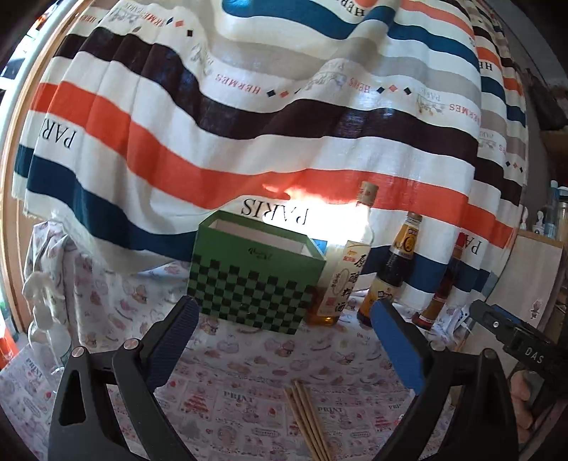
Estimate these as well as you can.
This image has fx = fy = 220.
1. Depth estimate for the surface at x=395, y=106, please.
30 centimetres
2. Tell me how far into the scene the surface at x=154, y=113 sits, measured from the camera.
24 centimetres
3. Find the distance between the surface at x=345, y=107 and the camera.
33 centimetres
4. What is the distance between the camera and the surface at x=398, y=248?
37 centimetres
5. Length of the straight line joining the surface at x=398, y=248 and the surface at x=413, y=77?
35 centimetres
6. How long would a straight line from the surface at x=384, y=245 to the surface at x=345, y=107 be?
27 centimetres
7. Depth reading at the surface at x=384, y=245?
40 centimetres
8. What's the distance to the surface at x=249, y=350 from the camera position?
32 centimetres
